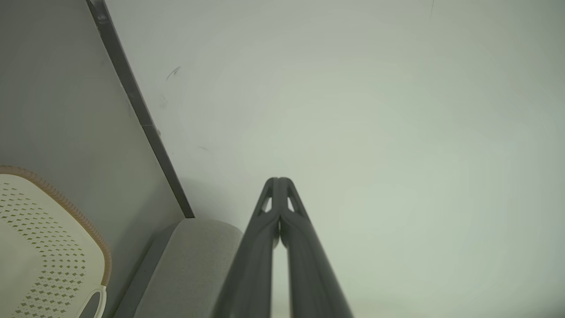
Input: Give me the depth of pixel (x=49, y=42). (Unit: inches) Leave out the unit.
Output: 14.0
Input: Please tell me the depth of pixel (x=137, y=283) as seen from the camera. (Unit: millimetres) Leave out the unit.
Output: 609
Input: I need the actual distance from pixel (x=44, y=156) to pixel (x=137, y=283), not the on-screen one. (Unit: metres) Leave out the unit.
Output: 0.441
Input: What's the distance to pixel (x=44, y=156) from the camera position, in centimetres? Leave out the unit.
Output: 35.5
